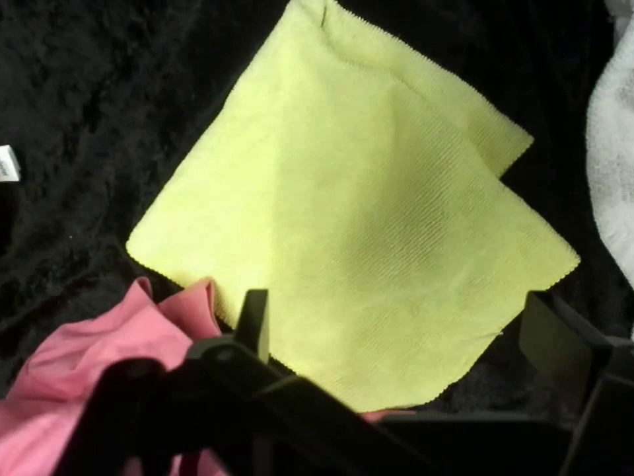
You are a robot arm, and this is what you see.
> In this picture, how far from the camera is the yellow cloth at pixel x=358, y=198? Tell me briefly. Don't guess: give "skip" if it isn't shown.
The yellow cloth at pixel x=358, y=198 appears at a camera distance of 24.6cm.
